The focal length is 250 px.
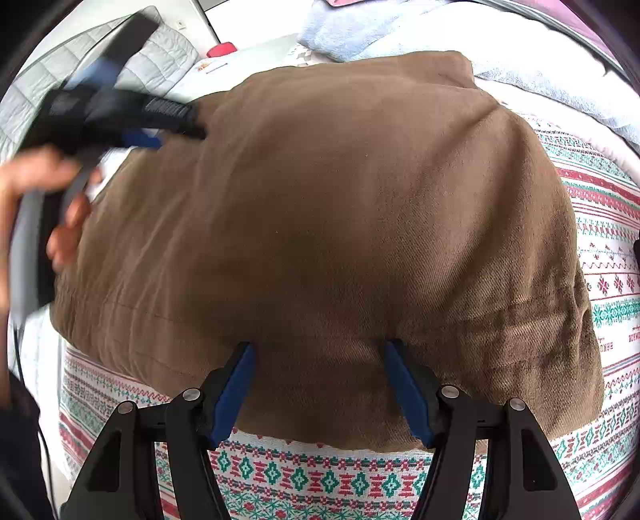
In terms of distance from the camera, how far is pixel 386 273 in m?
0.12

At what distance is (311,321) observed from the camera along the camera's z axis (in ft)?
0.41

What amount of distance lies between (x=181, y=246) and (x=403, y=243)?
0.500ft

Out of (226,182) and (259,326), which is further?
(226,182)

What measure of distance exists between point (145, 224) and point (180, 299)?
0.361ft

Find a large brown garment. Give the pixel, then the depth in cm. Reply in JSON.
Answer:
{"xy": [320, 223], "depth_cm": 13.9}

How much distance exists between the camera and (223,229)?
15.8 cm

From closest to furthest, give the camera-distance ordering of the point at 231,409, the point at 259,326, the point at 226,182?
the point at 231,409
the point at 259,326
the point at 226,182

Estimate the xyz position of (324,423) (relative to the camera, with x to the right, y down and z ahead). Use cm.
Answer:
(0.1, 7.3, 11.2)

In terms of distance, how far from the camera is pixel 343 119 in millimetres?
157

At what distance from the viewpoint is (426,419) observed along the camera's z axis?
0.07m

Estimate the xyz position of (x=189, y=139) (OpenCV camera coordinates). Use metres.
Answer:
(-0.145, -0.154, 0.210)

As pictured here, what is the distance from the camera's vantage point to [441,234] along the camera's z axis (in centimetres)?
11.7

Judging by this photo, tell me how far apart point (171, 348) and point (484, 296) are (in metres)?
0.19

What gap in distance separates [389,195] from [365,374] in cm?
9.7

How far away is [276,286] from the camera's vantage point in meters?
0.14

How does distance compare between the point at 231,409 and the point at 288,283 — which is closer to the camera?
the point at 231,409

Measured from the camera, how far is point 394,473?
11.0 centimetres

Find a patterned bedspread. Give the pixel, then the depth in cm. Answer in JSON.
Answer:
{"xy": [303, 480], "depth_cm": 11.7}
